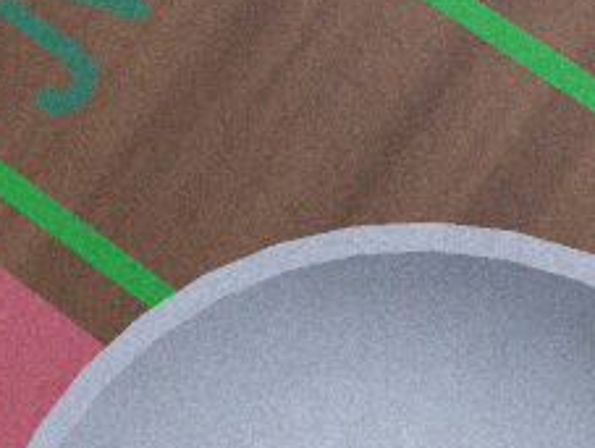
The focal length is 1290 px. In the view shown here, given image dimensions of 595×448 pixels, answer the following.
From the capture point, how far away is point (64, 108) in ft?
0.528

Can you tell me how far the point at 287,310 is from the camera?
0.461 ft

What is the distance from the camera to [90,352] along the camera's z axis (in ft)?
0.513

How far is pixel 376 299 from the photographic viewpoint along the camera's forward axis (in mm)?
142

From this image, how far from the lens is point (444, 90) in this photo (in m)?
0.159
